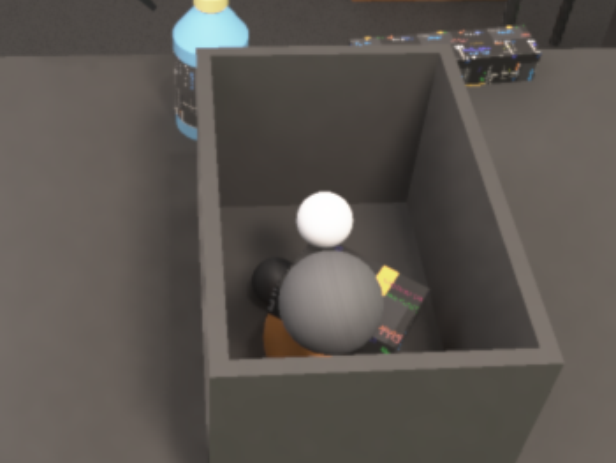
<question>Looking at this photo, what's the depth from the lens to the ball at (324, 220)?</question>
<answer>~0.644 metres</answer>
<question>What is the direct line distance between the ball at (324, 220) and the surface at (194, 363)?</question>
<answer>~0.162 metres</answer>
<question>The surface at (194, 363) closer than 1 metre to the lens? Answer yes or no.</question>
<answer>Yes</answer>
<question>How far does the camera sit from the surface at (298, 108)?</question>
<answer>~0.745 metres</answer>
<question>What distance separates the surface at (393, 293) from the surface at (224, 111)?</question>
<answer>~0.208 metres</answer>
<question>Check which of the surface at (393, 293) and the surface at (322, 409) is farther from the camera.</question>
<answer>The surface at (393, 293)</answer>
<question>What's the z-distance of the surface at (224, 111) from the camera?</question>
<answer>~0.739 metres</answer>
